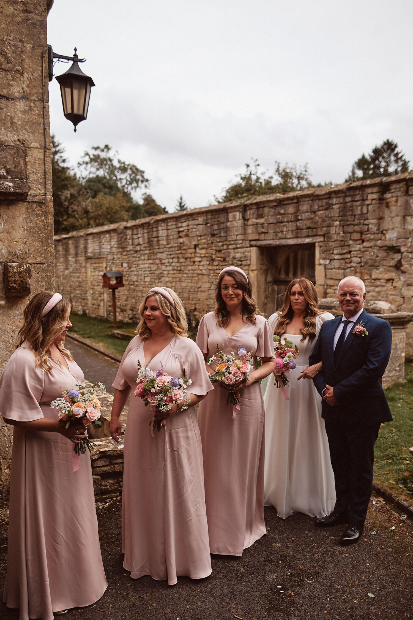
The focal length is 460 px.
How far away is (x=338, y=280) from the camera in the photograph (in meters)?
11.9

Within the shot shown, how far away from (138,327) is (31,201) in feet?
4.95

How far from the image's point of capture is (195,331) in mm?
15736

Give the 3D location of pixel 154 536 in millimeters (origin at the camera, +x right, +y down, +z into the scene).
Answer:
(-396, 1721, 3430)

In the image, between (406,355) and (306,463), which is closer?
(306,463)

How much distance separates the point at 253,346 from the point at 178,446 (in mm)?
1125

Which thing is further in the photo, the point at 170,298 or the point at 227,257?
the point at 227,257

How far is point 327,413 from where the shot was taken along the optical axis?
4147 mm

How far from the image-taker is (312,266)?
13.1 meters

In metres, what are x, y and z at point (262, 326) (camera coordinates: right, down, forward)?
(0.50, 0.15, 4.13)

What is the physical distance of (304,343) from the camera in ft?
15.4

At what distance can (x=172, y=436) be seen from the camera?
343 cm

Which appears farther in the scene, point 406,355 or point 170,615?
point 406,355

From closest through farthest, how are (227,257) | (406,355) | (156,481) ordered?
(156,481) → (406,355) → (227,257)

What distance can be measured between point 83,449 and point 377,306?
6972 mm

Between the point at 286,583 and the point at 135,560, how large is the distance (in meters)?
1.17

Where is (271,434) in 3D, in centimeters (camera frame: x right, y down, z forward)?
(67, 129, 472)

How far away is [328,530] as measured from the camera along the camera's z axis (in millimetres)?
4181

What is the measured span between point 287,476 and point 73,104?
5.19 meters

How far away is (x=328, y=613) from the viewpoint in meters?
3.09

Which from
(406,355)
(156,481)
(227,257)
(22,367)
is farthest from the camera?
(227,257)

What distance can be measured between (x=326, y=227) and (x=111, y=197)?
27421 mm

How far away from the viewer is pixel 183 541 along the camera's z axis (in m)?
3.45
